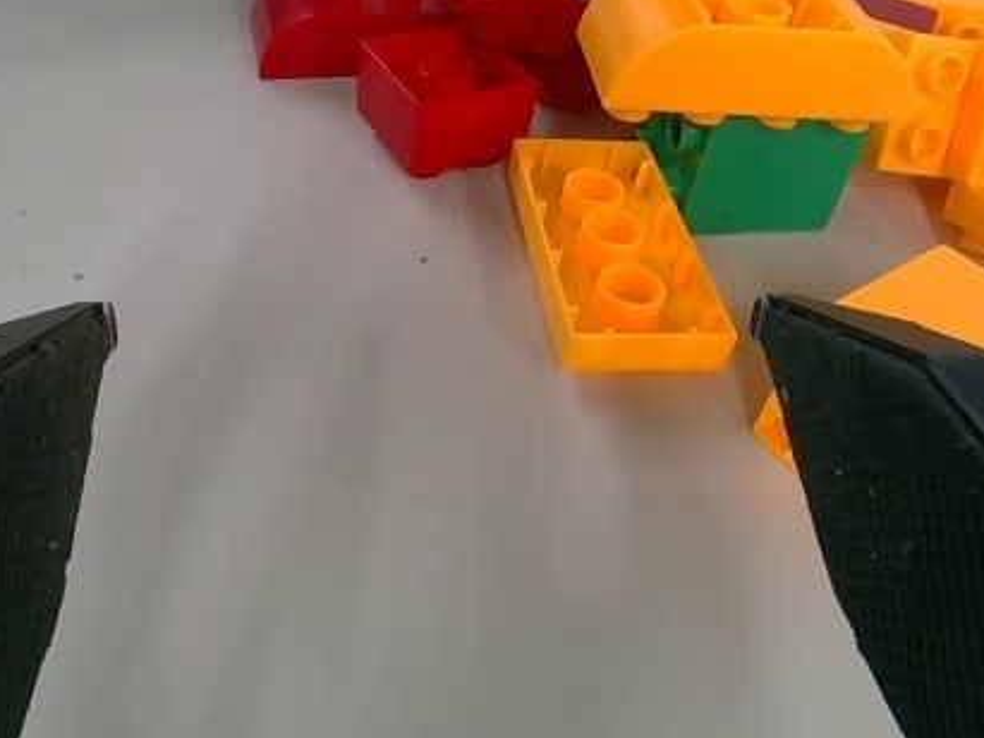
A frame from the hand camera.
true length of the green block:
4.2 cm.
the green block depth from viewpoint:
20.1 cm.
